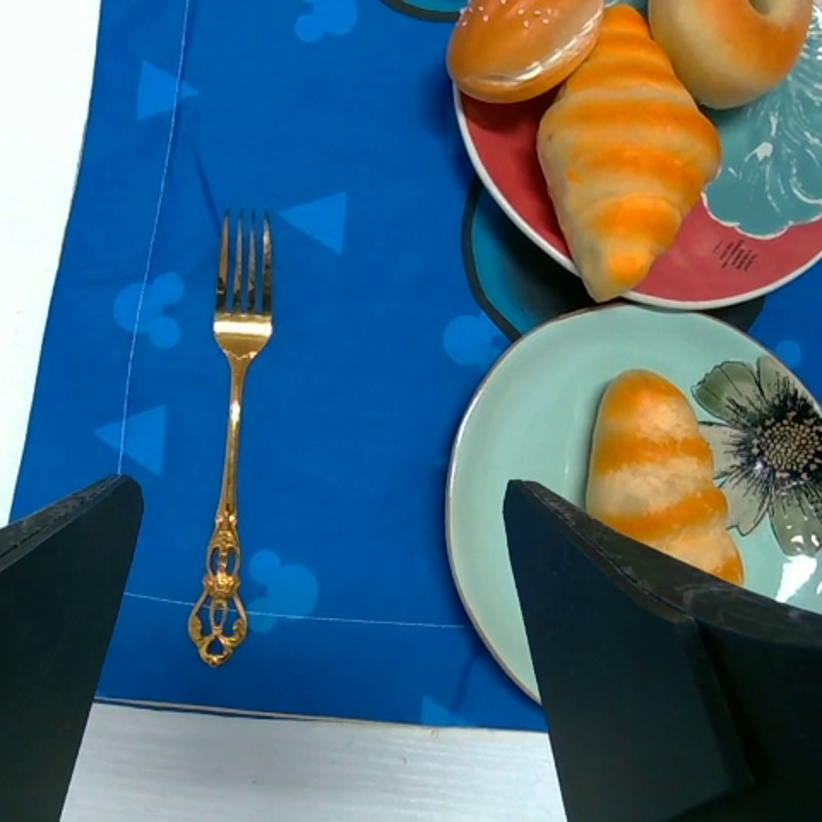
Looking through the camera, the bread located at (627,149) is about 29 cm away.
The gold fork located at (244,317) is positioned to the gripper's left.
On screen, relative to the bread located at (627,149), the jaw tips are lower.
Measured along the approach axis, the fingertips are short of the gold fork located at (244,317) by 16 cm.
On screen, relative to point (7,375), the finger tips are lower.
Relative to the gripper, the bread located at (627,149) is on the right.
